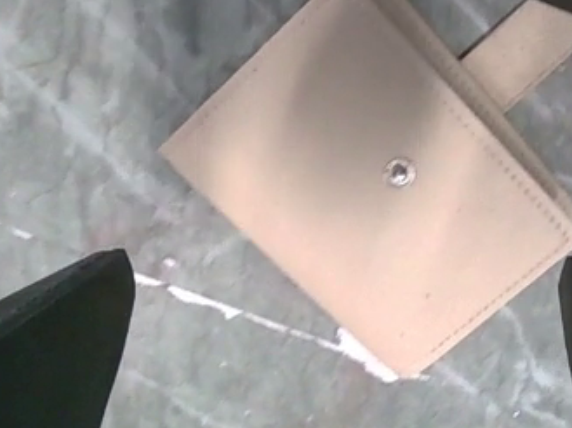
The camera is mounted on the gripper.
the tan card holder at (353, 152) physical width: 10.3 cm
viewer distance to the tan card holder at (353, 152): 21.2 cm
